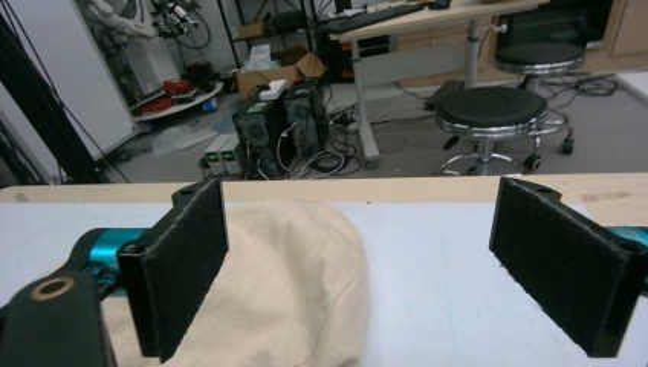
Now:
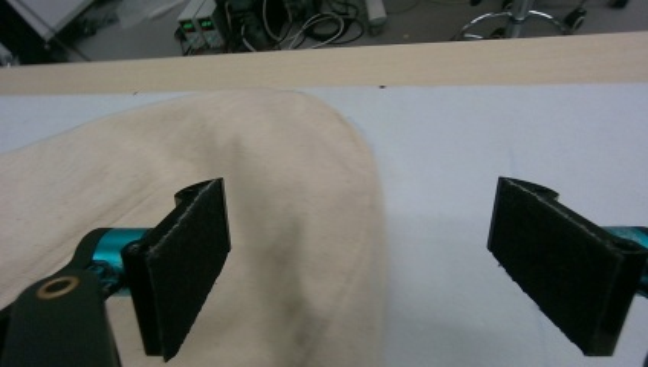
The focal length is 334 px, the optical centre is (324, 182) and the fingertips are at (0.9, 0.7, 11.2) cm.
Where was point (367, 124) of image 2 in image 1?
[360, 222]
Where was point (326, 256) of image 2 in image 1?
[337, 274]
